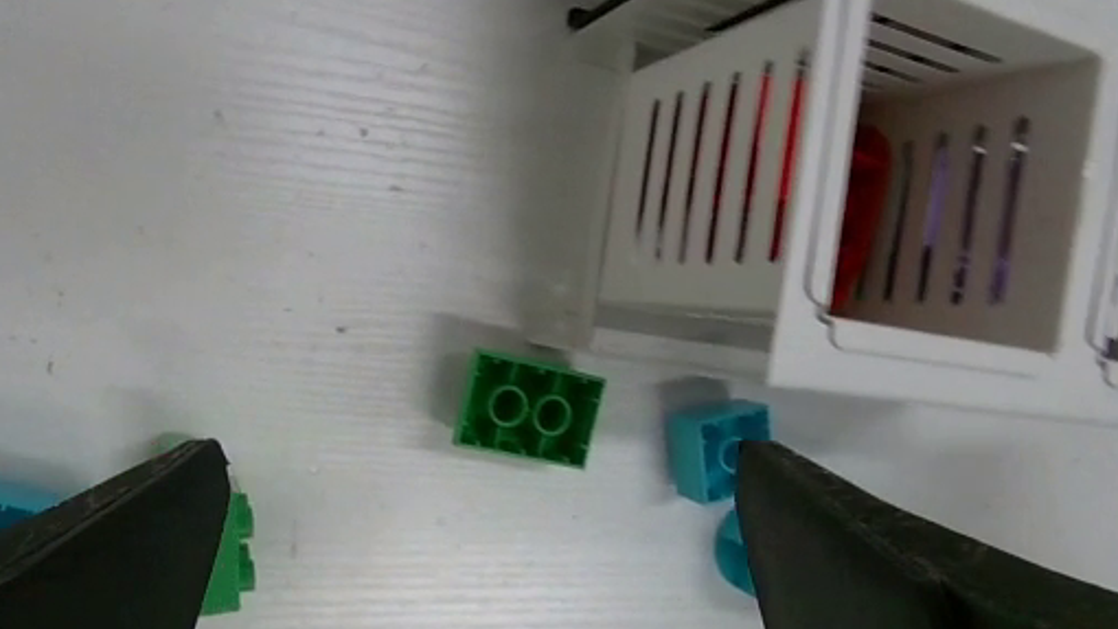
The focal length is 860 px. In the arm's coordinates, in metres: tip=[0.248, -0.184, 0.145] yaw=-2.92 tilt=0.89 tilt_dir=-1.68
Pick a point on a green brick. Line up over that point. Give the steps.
Green brick: at (529, 408)
Where the gripper would land: (334, 389)
Error right in the image ≈ 0.060 m
Error up in the image ≈ -0.006 m
Image right, in the arm's axes = (cos(yaw), sin(yaw)) = (cos(-2.92), sin(-2.92)) = (-0.976, -0.220)
Image up, in the arm's axes = (-sin(yaw), cos(yaw)) = (0.220, -0.976)
Move = error right × image right + error up × image up = 0.060 × (-0.976, -0.220) + (-0.006) × (0.220, -0.976) = (-0.060, -0.007) m
New position = tip + move = (0.248, -0.184) + (-0.060, -0.007) = (0.188, -0.191) m
Length of the move = √((-0.060)² + (-0.007)²) = 0.060 m
Lined up before the move (within 0.02 m)? 0.060 ≥ 0.02, so no
